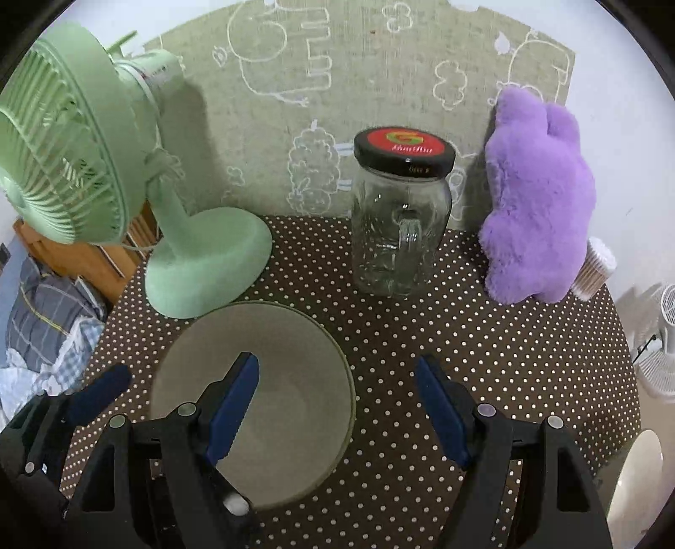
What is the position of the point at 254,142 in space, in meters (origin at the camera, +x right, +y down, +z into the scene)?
(-0.093, -0.169, 0.256)

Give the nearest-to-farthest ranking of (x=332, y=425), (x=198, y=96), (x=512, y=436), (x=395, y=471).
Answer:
(x=512, y=436) → (x=332, y=425) → (x=395, y=471) → (x=198, y=96)

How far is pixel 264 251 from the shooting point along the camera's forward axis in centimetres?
27.8

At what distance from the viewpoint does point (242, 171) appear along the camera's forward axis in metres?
0.29

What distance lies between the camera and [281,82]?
198 millimetres

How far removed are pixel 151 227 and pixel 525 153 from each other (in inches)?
19.18

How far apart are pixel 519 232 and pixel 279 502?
259mm

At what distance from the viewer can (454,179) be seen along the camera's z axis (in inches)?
10.26

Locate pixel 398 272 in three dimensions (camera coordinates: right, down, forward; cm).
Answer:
(5.1, -1.4, 20.4)

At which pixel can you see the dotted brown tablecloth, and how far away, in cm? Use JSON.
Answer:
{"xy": [464, 338], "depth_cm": 21.2}

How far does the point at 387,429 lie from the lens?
0.559 feet

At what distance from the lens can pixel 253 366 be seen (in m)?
0.11

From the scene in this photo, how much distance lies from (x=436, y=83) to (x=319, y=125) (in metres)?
0.13

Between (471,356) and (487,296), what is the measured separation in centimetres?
7.5

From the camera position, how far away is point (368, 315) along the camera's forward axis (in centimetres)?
23.3

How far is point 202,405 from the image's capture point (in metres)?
0.07

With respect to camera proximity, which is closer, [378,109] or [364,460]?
[364,460]

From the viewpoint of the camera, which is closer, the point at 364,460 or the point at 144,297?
the point at 364,460
